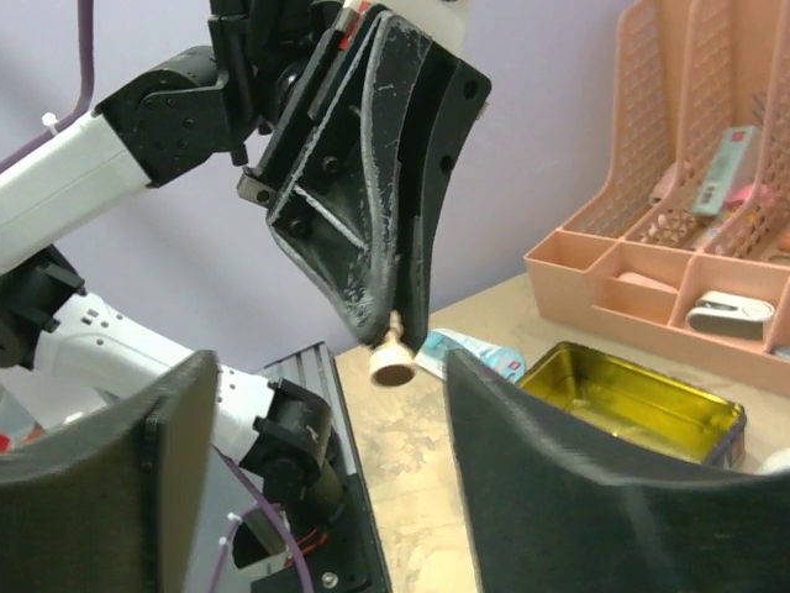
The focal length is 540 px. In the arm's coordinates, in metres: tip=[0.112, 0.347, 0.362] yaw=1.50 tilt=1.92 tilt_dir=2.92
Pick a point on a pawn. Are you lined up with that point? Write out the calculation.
Pawn: at (390, 357)
Going straight down, the gripper lands: below the picture
Error right in the picture ≈ 0.011 m
Error up in the picture ≈ 0.025 m
Picture right, in the arm's axes = (cos(yaw), sin(yaw)) = (cos(1.50), sin(1.50)) = (0.071, 0.997)
Picture up, in the arm's axes = (-sin(yaw), cos(yaw)) = (-0.997, 0.071)
Move = error right × picture right + error up × picture up = 0.011 × (0.071, 0.997) + 0.025 × (-0.997, 0.071) = (-0.024, 0.013) m
Goal = tip + move = (0.112, 0.347) + (-0.024, 0.013) = (0.088, 0.360) m
Distance to move = √((-0.024)² + 0.013²) = 0.027 m
Lined up (within 0.02 m)? 0.027 ≥ 0.02, so no
